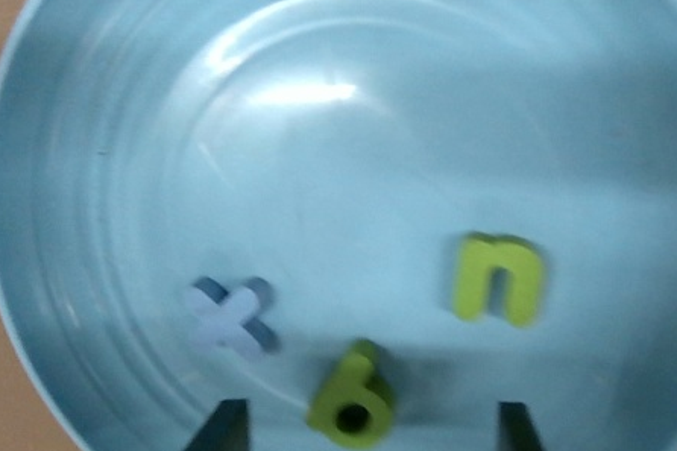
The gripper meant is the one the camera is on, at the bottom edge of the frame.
sideways move needed to align with the blue plate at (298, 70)? I need it in mm. A rough figure will do. Use signs: + is right.
=> -19
